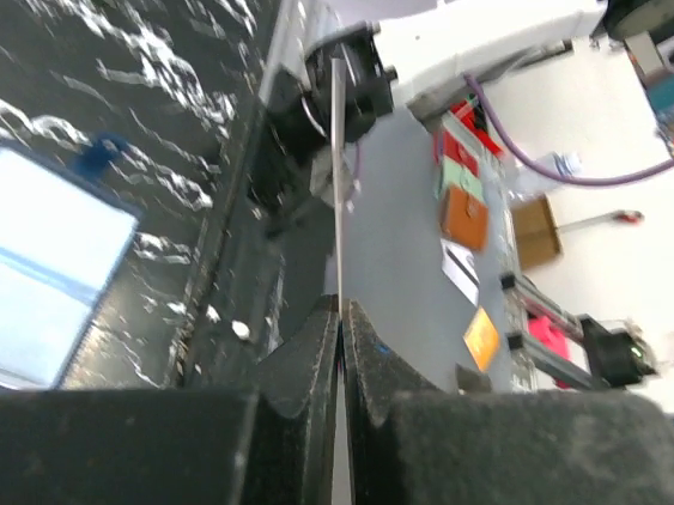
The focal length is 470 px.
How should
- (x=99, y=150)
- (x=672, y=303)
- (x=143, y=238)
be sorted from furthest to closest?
(x=672, y=303) > (x=143, y=238) > (x=99, y=150)

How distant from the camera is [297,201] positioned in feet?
1.63

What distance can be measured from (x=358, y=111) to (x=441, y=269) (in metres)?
0.32

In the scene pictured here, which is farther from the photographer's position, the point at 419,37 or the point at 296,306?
the point at 296,306

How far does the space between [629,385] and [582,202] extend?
184.8 cm

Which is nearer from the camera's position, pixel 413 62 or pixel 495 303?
pixel 413 62

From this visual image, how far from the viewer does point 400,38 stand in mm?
412

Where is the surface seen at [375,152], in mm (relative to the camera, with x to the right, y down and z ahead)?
(53, -139, 651)

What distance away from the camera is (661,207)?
2246mm

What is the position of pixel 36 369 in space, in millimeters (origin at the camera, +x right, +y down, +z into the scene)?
(-181, 70, 282)

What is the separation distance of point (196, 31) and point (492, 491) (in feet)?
1.78

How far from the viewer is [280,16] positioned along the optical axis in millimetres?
606

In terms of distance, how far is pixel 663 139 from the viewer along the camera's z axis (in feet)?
7.60

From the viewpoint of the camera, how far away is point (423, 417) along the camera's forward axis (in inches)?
1.28

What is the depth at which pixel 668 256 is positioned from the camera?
2.15 meters

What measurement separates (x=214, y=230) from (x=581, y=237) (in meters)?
2.47

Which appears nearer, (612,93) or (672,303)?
(672,303)

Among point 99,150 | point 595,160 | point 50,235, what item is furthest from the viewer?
point 595,160

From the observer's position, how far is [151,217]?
1.241 ft

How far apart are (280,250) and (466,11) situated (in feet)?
0.90

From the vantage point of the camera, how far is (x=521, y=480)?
30mm

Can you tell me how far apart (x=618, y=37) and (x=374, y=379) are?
465 millimetres

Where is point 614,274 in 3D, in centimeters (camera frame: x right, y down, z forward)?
(137.8, 11.0, 228.3)
